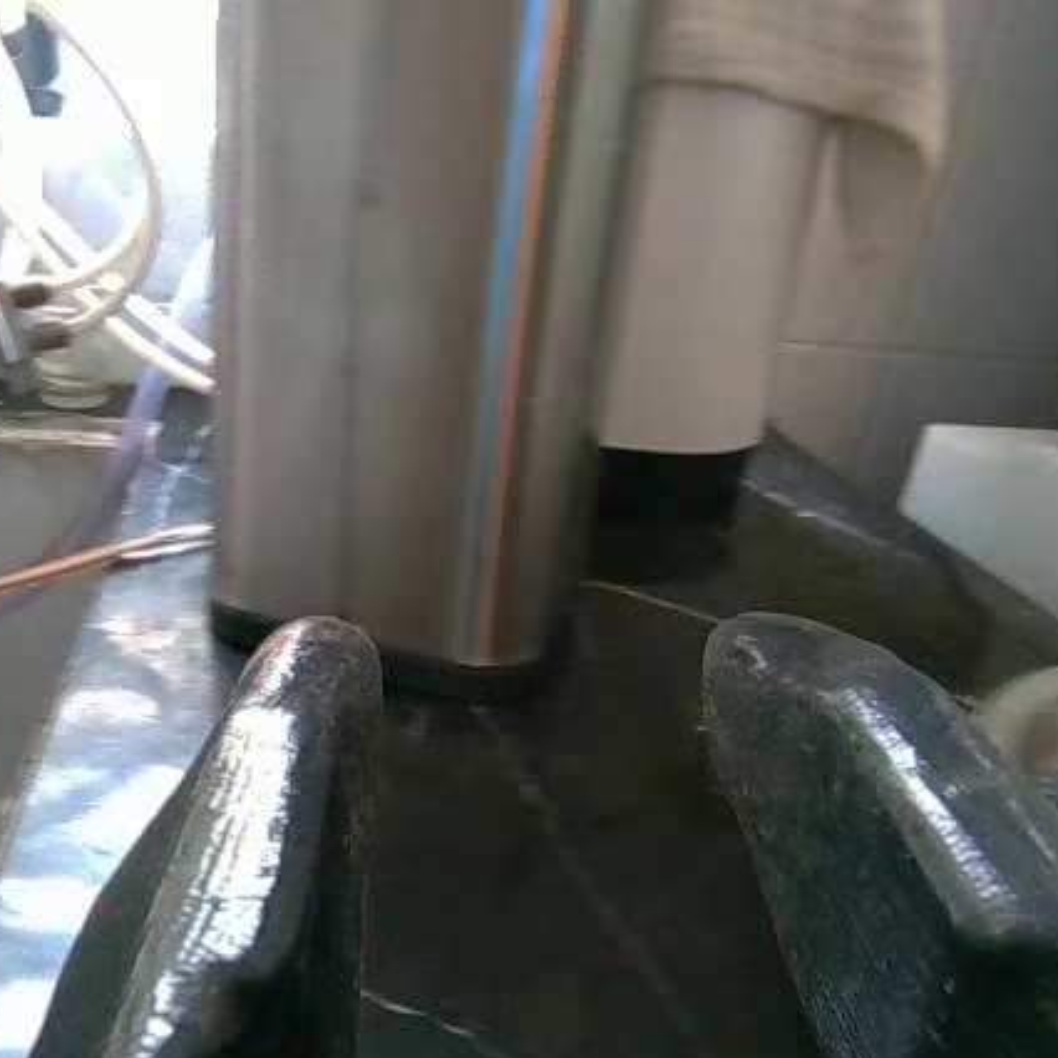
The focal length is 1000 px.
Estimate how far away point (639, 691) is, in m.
0.305
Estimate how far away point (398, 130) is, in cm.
24.0
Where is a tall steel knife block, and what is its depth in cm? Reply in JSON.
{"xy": [391, 321], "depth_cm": 25.8}
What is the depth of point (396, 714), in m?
0.283
